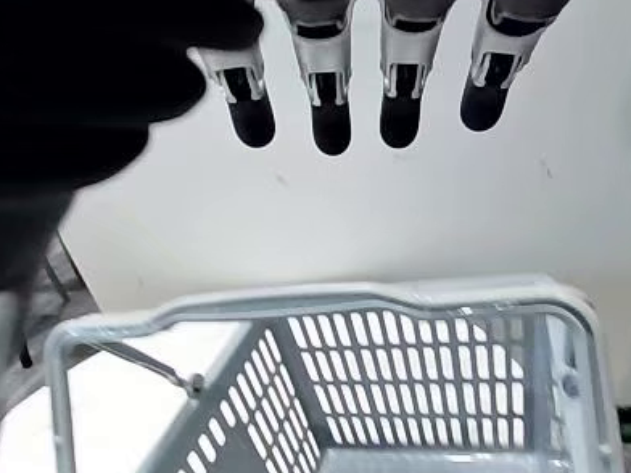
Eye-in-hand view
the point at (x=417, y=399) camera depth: 0.44 meters
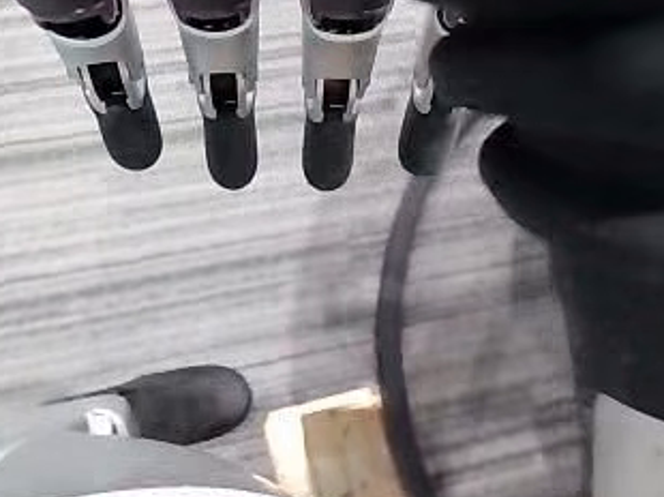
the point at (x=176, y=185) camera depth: 0.55 meters
